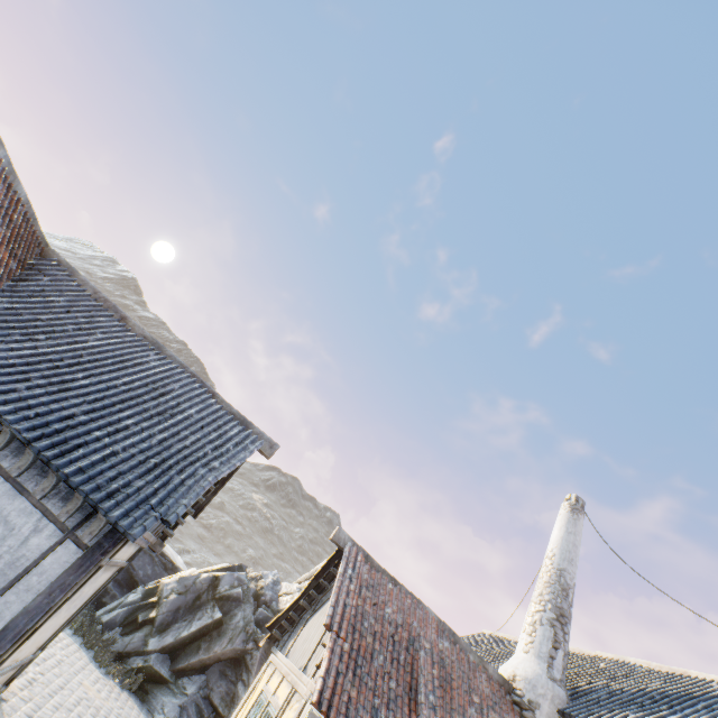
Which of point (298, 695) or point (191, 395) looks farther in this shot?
point (191, 395)

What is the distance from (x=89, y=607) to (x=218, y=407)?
1151 centimetres

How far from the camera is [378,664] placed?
7035 millimetres

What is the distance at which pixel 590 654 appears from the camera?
1229cm

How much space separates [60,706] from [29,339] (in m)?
7.61

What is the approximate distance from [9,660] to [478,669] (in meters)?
9.45

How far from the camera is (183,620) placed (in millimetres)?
12875

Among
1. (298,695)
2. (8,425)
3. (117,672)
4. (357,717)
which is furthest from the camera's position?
(117,672)

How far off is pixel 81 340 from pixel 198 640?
37.7ft

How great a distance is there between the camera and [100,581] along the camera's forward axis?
682cm

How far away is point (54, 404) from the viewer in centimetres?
594

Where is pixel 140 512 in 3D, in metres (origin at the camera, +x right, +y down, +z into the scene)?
(-3.28, 2.30, 5.40)

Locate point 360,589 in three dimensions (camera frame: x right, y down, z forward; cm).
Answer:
(4, 529, 824)

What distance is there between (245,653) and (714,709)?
13.1m

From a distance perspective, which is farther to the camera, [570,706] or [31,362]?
[570,706]

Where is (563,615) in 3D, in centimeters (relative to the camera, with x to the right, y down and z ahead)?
(579, 725, 1016)

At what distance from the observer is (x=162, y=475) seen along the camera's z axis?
6.23 meters

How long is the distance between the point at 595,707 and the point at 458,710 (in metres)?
3.67

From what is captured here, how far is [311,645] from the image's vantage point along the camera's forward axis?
7676 mm

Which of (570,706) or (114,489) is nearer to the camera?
(114,489)

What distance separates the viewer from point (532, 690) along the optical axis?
883 cm

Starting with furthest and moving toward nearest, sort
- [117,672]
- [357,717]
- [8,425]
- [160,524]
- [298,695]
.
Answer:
[117,672] → [160,524] → [298,695] → [357,717] → [8,425]

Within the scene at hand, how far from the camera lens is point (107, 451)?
584 cm
